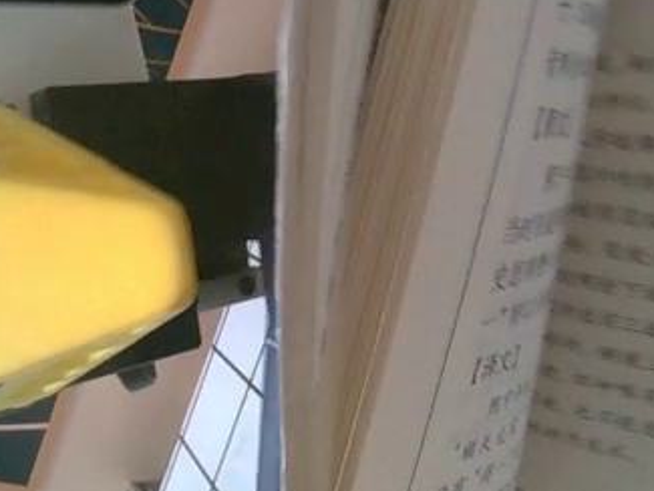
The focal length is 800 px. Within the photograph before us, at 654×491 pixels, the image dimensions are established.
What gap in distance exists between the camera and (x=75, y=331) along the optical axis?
0.11 metres

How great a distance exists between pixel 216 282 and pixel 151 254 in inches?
4.43

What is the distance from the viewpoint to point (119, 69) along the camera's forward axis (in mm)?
197

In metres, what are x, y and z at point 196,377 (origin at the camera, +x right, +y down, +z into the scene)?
(-0.134, 0.134, 0.798)

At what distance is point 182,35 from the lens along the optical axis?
2.600ft

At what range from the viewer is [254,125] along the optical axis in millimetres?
212

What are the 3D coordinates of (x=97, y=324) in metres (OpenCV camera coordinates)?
(-0.033, 0.011, 0.111)

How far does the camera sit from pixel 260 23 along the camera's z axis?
2.692 feet

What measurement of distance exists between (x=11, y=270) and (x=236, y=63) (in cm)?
73.4

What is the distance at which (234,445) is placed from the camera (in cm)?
68.7

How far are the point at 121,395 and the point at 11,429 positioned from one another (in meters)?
0.12

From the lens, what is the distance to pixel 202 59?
0.80 meters

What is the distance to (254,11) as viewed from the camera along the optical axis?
0.82 m

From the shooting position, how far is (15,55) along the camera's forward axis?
0.18 metres

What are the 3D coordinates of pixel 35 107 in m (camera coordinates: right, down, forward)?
(-0.067, -0.031, 0.179)

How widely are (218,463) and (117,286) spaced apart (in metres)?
0.63

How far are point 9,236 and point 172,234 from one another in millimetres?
23
